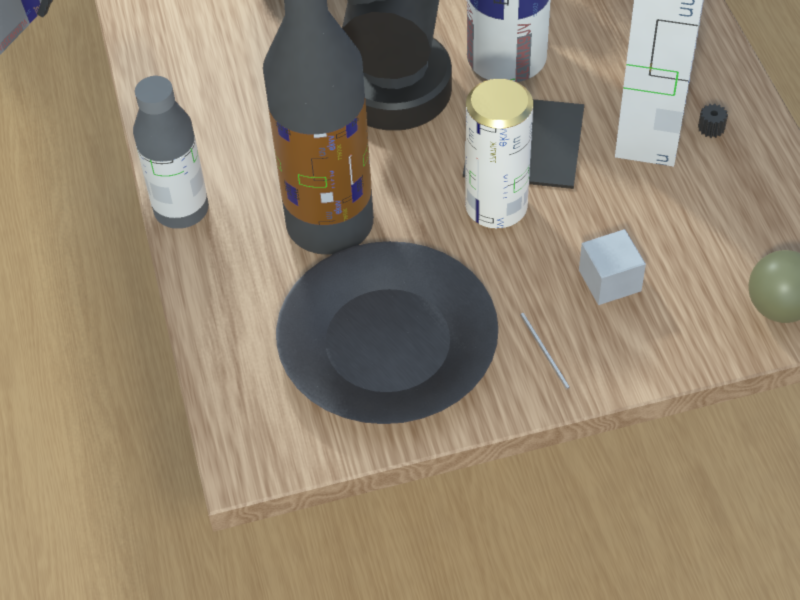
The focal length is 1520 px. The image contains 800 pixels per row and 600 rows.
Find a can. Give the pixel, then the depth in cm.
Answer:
(498,152), 121.0 cm

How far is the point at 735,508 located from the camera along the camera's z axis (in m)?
1.98

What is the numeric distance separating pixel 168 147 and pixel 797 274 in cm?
50.8

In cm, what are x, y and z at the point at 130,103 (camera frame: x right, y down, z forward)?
(-24.7, -18.0, 139.4)

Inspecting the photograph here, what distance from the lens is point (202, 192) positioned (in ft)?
4.24

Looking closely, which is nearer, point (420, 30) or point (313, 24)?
point (313, 24)

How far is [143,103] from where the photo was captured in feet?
3.92

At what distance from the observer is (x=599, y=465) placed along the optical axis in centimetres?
201.9

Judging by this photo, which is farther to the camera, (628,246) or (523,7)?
(523,7)

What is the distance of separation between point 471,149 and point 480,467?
0.87 m

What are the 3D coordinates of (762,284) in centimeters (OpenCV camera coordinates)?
(28.5, -1.2, 119.4)

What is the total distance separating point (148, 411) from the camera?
2092mm

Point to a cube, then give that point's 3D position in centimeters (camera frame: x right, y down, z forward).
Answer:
(611,267), at (16.9, -2.6, 121.7)

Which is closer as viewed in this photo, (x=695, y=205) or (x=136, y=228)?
(x=695, y=205)

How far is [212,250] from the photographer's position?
1.29 metres

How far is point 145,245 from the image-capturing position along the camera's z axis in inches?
89.15

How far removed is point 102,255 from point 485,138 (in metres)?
1.17

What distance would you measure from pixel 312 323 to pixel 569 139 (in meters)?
0.30

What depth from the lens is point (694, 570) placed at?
6.318 feet
